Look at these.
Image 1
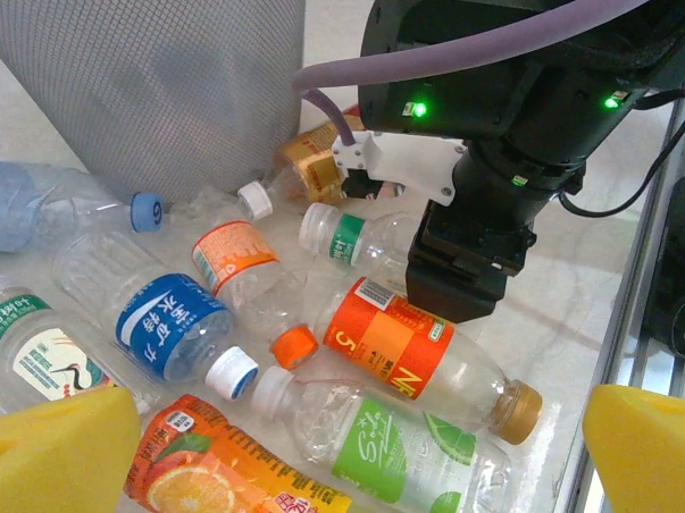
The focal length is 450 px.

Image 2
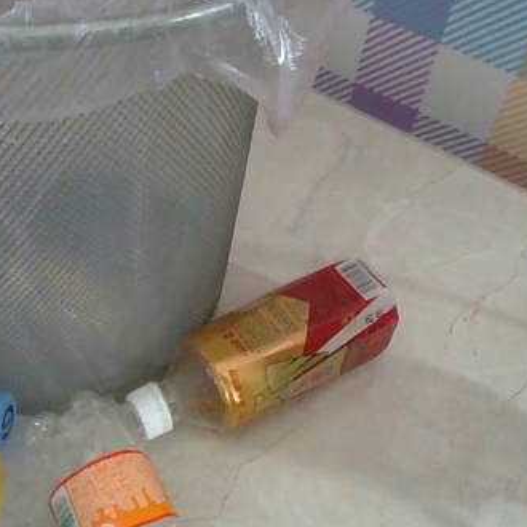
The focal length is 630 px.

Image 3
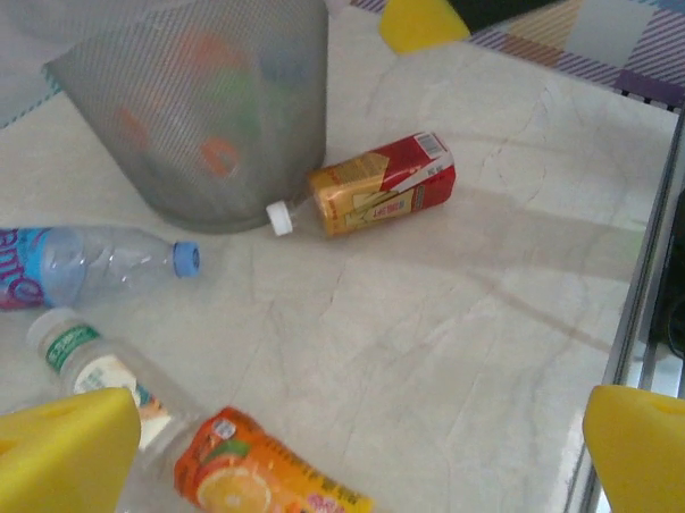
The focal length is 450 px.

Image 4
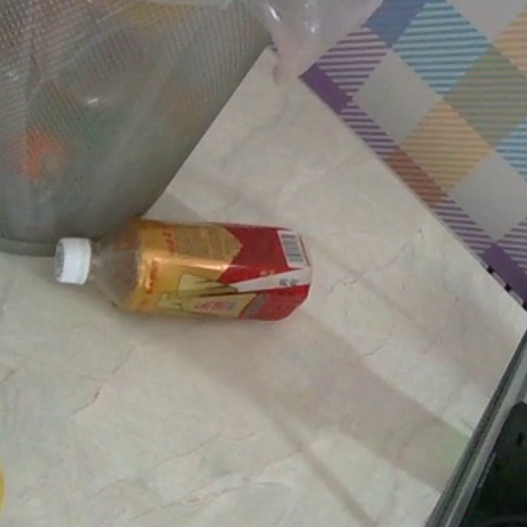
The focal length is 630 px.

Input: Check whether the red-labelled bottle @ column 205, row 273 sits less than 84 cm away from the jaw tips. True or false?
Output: True.
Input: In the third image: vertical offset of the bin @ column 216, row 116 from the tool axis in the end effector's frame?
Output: 1.2 cm up.
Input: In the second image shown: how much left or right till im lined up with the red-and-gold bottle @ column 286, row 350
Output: 1.3 cm left.
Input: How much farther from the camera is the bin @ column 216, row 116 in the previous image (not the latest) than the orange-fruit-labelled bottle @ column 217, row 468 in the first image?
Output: 8.3 cm.
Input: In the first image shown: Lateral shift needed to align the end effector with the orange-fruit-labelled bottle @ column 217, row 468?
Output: 7.7 cm left.
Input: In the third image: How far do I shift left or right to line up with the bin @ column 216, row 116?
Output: 10.3 cm left.
